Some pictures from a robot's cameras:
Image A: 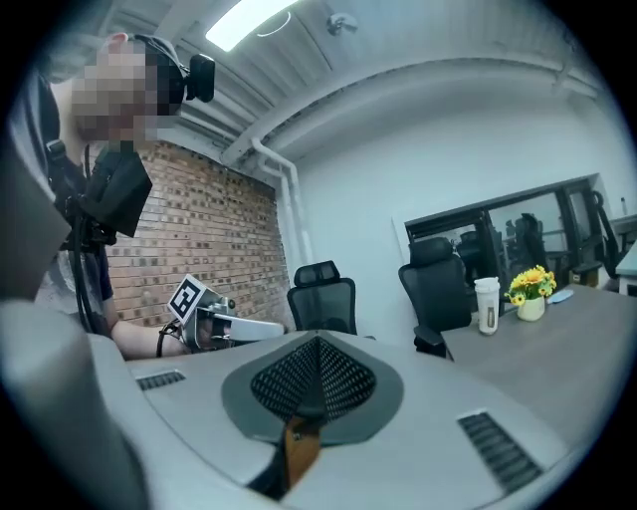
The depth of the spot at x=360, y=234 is 1.41 meters.
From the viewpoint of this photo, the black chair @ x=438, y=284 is 0.87 meters away.
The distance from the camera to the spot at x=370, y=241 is 1.37 meters.
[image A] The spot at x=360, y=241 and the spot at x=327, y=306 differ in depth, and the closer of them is the spot at x=327, y=306.
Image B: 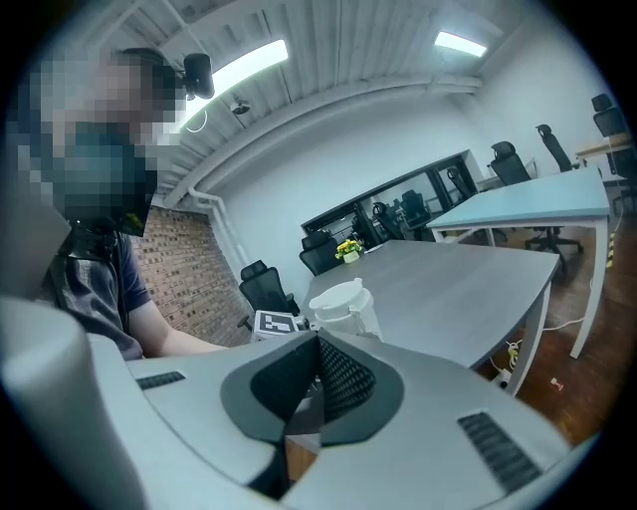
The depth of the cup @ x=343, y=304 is 0.19 meters.
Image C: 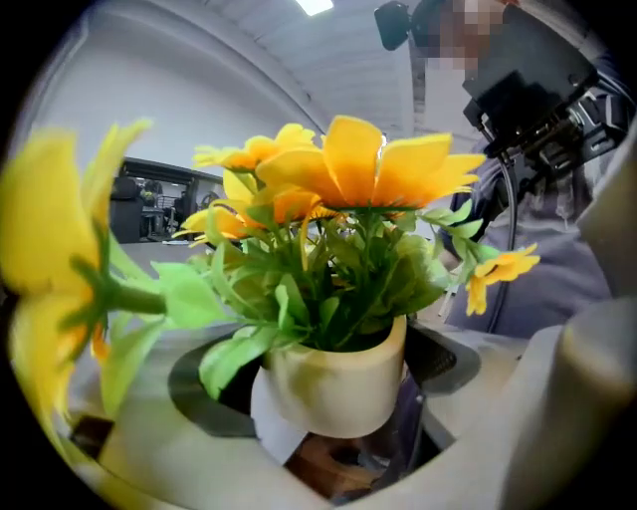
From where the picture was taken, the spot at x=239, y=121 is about 1.48 meters away.
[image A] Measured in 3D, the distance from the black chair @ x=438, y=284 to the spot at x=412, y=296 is 0.21 meters.
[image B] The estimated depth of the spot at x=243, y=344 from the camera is 1.71 meters.
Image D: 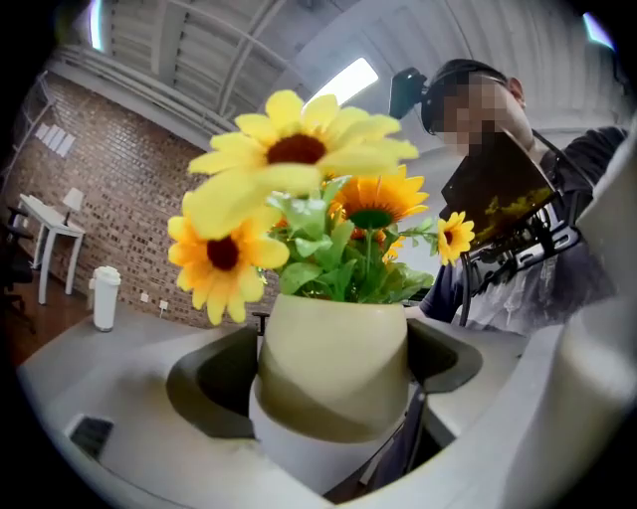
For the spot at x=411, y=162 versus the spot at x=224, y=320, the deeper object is the spot at x=224, y=320.
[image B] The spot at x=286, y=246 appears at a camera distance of 2.15 meters.
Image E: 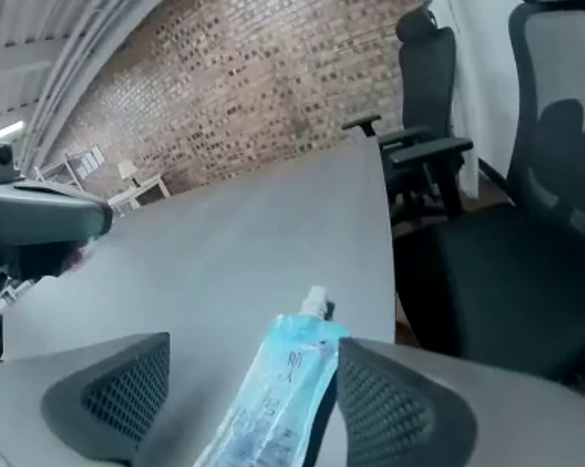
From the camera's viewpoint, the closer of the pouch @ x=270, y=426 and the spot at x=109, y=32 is the pouch @ x=270, y=426.
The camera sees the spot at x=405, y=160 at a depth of 0.57 meters.
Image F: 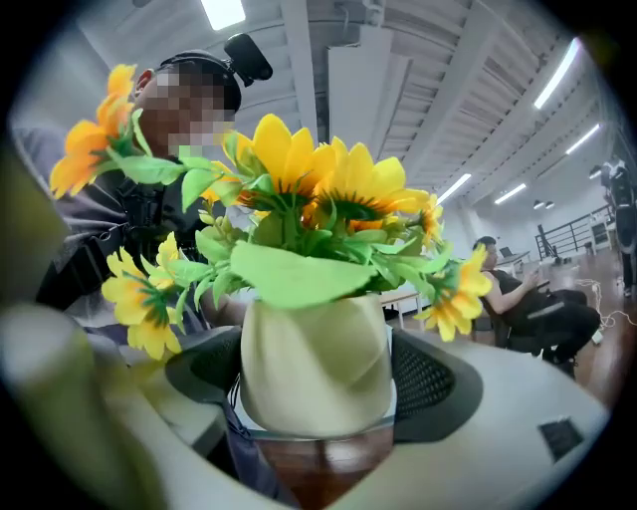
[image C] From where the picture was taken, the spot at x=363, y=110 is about 1.85 meters away.
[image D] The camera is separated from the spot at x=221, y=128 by 1.26 meters.
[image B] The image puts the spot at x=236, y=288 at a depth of 2.17 meters.
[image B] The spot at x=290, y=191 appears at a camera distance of 2.07 meters.
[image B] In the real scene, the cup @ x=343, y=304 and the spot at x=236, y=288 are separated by 2.45 meters, point to point.
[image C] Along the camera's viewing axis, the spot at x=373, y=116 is 1.91 meters out.
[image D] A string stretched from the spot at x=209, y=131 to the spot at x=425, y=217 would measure 2.79 meters.
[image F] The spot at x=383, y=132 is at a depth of 1.37 meters.
